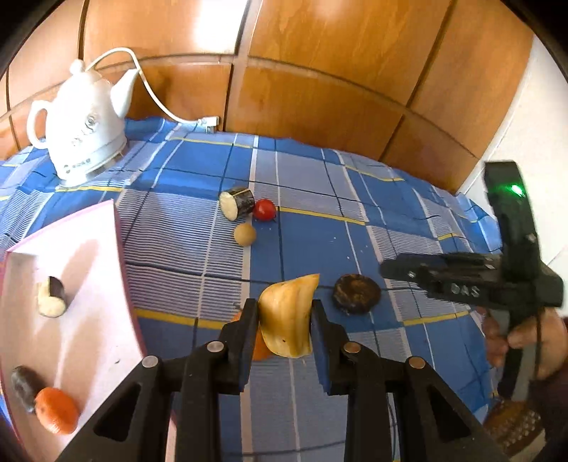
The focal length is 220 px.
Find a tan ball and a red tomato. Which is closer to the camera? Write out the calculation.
Tan ball: at (245, 234), depth ≈ 21.9 cm
Red tomato: at (264, 209), depth ≈ 24.6 cm
Depths: 21.9 < 24.6
Closer to the camera: tan ball
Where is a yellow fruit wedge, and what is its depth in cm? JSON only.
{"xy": [289, 313], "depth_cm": 10.5}
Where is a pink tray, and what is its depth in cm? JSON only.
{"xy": [117, 248], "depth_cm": 15.1}
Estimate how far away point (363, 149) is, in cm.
47.1
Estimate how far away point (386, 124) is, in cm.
41.4
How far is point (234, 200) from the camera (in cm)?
22.4
